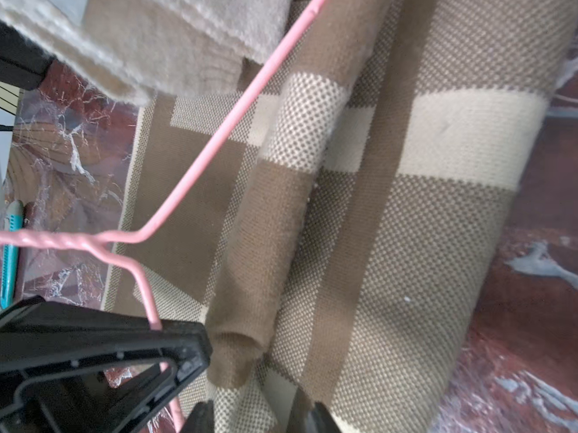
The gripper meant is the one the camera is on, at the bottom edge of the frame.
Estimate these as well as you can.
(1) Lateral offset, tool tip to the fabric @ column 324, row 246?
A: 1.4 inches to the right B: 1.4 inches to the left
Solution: A
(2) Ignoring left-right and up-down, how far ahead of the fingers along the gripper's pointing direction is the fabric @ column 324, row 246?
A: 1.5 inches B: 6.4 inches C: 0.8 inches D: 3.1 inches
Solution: D
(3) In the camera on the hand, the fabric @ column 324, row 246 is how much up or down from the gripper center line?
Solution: 0.7 inches up.
